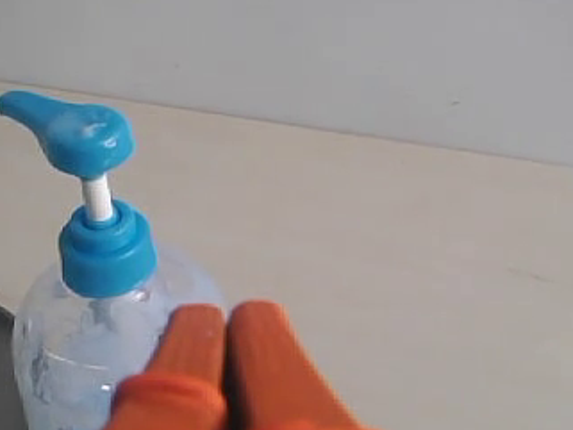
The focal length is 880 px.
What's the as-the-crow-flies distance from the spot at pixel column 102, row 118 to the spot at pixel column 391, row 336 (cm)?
Somewhere around 33.2 cm.
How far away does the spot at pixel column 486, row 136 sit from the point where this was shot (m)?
I'd estimate 0.731 m.
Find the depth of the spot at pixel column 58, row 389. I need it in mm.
Somewhere near 327 mm.
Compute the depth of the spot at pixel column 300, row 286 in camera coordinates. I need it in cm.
About 61.7 cm from the camera.
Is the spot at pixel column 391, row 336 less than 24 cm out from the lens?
no
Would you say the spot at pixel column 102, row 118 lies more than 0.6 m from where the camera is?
no
